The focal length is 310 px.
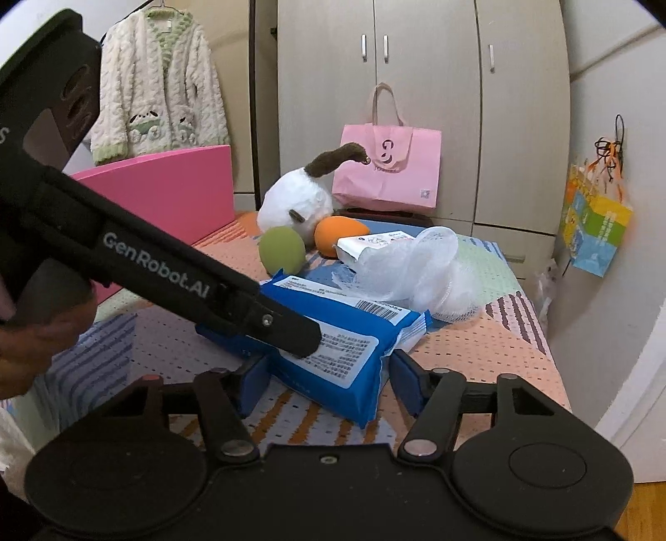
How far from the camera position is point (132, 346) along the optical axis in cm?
17.3

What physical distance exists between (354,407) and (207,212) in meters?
0.32

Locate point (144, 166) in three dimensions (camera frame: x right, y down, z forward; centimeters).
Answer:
(-17.4, -11.7, 24.1)

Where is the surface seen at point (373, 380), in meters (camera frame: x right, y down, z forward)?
(0.020, 0.039, 0.128)

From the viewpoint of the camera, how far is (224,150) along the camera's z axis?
0.36m

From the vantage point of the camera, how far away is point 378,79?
0.83 metres

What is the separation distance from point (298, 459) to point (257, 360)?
7.8 cm

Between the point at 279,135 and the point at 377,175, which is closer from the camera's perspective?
the point at 377,175

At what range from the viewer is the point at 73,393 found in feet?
0.41

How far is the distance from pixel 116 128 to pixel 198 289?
1.01 m

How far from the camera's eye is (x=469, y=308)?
0.18 meters

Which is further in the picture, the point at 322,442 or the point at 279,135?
the point at 279,135

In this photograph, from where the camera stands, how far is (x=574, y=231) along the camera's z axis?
0.60 m

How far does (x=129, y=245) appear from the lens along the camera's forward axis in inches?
2.73

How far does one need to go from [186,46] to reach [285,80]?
17.49 inches

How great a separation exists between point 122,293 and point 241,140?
44.26 inches

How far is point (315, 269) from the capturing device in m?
0.27

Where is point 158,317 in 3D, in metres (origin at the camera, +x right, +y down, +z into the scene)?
(-0.124, 0.021, 0.205)

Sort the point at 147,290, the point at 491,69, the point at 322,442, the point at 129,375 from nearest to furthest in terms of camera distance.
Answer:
the point at 147,290, the point at 322,442, the point at 129,375, the point at 491,69

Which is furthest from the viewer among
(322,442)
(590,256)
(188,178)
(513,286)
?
(590,256)

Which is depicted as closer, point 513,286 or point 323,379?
point 323,379

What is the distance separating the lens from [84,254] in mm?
62

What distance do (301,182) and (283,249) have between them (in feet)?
0.26
